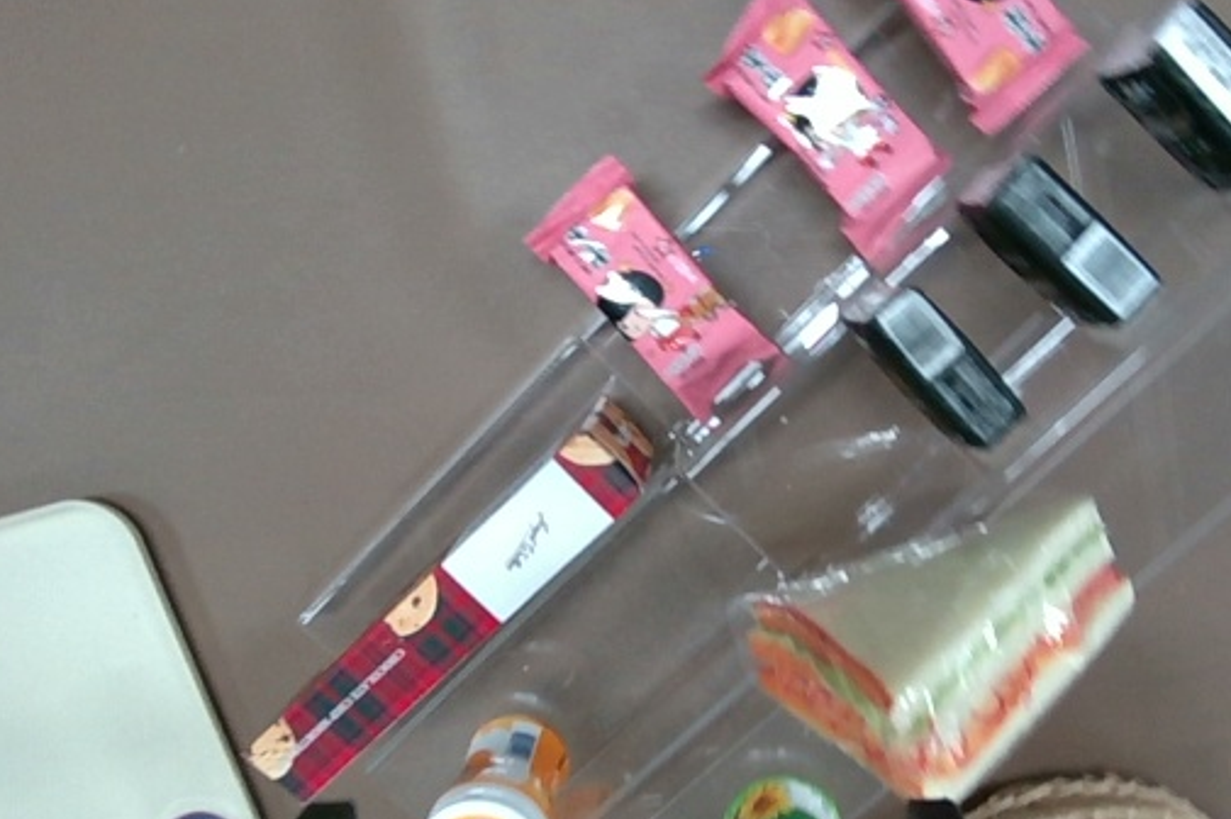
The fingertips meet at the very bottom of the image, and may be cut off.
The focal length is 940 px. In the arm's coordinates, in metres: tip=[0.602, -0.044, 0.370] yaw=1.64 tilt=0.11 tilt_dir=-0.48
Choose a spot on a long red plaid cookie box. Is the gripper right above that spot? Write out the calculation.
Long red plaid cookie box: at (459, 595)
Going straight down, the gripper lands at: (724, 432)
Gap right in the image ≈ -0.119 m
Gap up in the image ≈ -0.056 m
Image right, in the arm's axes = (cos(yaw), sin(yaw)) = (cos(1.64), sin(1.64)) = (-0.069, 0.998)
Image up, in the arm's axes = (-sin(yaw), cos(yaw)) = (-0.998, -0.069)
Move = gap right * image right + gap up * image up = -0.119 * (-0.069, 0.998) + (-0.056) * (-0.998, -0.069) = (0.064, -0.115) m
New position = tip + move = (0.602, -0.044) + (0.064, -0.115) = (0.666, -0.159) m
Distance to move = sqrt(0.064^2 + (-0.115)^2) = 0.132 m
Lined up (within 0.02 m)? 0.132 >= 0.02, so no
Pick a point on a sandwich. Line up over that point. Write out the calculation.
Sandwich: at (947, 644)
Going straight down, the gripper lands at: (724, 432)
Gap right in the image ≈ 0.079 m
Gap up in the image ≈ -0.031 m
Image right, in the arm's axes = (cos(yaw), sin(yaw)) = (cos(1.64), sin(1.64)) = (-0.069, 0.998)
Image up, in the arm's axes = (-sin(yaw), cos(yaw)) = (-0.998, -0.069)
Move = gap right * image right + gap up * image up = 0.079 * (-0.069, 0.998) + (-0.031) * (-0.998, -0.069) = (0.025, 0.081) m
New position = tip + move = (0.602, -0.044) + (0.025, 0.081) = (0.627, 0.037) m
Distance to move = sqrt(0.025^2 + 0.081^2) = 0.085 m
Lined up to begin with (within 0.02 m)? 0.085 >= 0.02, so no
